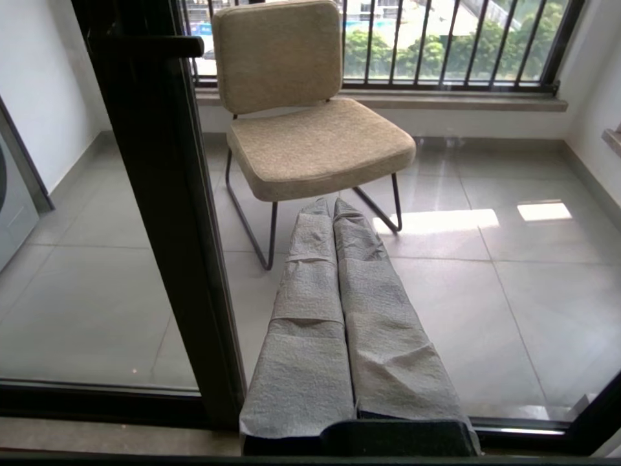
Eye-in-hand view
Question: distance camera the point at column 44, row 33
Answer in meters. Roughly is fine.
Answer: ~1.76 meters

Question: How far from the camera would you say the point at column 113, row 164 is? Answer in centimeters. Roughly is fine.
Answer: ~205 centimeters

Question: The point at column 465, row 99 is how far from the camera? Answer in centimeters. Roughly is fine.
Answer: ~204 centimeters

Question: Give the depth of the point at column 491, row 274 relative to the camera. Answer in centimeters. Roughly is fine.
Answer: ~155 centimeters

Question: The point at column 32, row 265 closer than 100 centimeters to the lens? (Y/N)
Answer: N

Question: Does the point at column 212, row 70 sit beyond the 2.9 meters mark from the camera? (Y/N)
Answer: N

